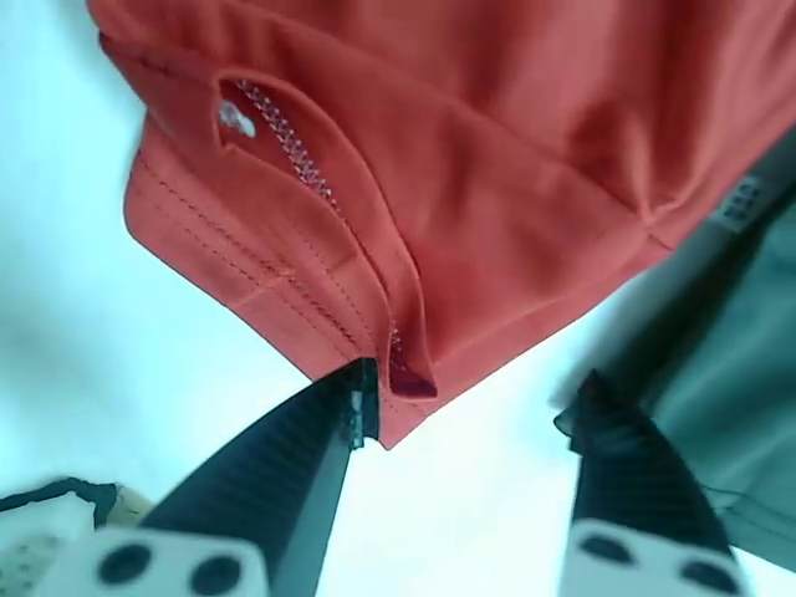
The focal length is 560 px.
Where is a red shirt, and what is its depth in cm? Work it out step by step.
Position in the image: (473, 187)
Edges: (127, 224), (698, 224)
Span in pixels = 698 - 127 = 571 px
Physical span: about 15.2 cm
Depth = focal length * physical span / span in pixels = 560 * 15.2 / 571 = 14.9 cm
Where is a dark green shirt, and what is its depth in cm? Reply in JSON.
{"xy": [734, 398], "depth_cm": 14.9}
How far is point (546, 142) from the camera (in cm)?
13.9
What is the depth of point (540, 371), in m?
0.173
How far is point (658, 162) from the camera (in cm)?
13.7
